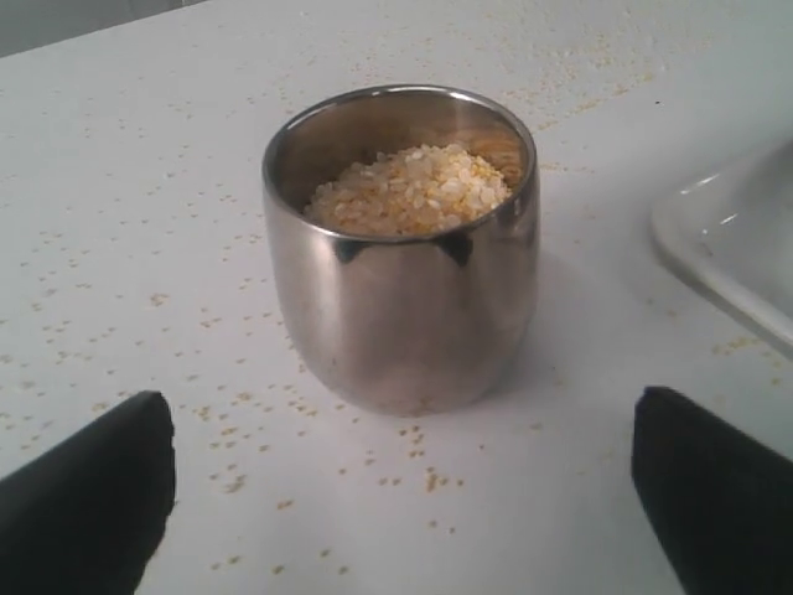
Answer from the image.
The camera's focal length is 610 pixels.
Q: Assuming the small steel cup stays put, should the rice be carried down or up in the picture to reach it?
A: down
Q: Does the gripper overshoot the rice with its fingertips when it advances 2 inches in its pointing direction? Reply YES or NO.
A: NO.
